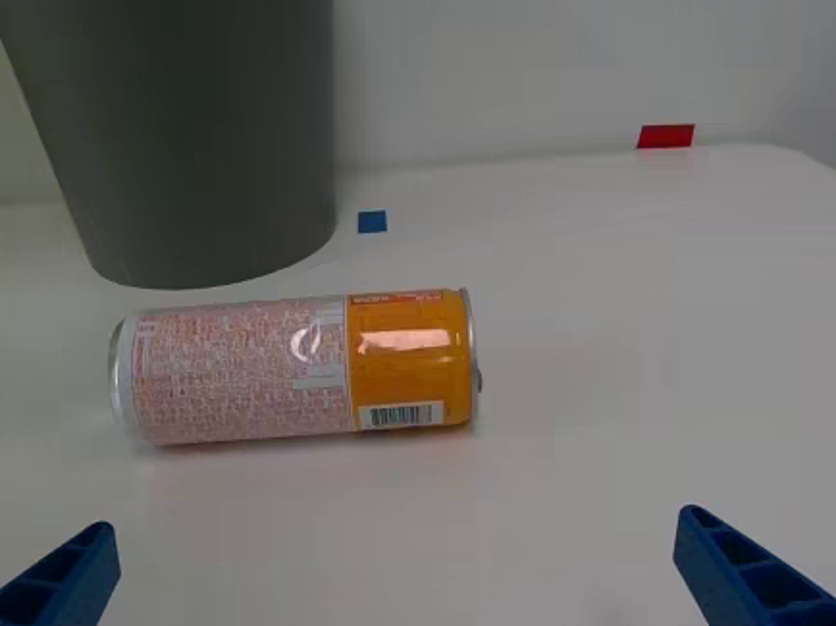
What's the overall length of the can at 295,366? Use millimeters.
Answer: 131mm
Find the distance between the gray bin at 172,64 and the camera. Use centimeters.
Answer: 35.7cm
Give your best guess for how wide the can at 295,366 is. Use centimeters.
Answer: 5.3cm
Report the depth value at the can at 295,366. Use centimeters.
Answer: 27.0cm
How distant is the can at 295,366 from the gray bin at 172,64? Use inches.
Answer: 7.0in
